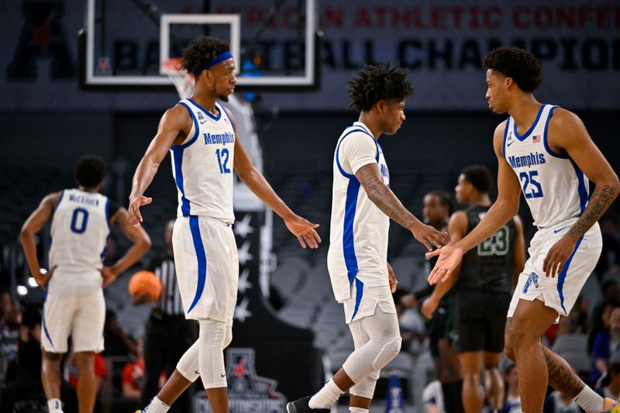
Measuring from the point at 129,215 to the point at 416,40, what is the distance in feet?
99.7

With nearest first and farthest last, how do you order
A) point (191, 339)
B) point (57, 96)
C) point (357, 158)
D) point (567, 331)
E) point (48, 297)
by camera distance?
point (357, 158)
point (48, 297)
point (191, 339)
point (567, 331)
point (57, 96)

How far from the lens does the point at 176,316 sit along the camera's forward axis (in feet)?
57.1

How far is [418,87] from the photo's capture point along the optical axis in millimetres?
40156

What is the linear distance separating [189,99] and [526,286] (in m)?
2.49

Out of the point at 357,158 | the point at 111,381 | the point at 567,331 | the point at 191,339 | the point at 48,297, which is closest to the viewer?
the point at 357,158

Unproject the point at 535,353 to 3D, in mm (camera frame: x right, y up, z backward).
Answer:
(1267, -826, -9898)

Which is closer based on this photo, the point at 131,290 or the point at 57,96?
the point at 131,290

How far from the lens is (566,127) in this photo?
995 centimetres

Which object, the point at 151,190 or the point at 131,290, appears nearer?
the point at 131,290

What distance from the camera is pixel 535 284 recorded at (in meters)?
10.0

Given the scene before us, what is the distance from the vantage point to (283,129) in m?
44.6

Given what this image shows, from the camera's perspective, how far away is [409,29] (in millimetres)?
39531

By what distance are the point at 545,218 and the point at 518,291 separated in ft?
1.48

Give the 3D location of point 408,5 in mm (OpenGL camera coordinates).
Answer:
(2219, 4526, -39656)

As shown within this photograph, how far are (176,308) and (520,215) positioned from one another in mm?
22714

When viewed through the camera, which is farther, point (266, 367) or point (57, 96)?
point (57, 96)

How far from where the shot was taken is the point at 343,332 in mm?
28641

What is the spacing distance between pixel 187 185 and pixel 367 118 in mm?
1216

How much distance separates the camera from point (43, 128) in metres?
43.7

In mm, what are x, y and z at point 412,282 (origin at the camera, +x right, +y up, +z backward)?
(1870, -1383, -32156)

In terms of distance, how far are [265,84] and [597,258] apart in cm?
1026

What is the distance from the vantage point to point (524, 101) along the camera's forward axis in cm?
1052
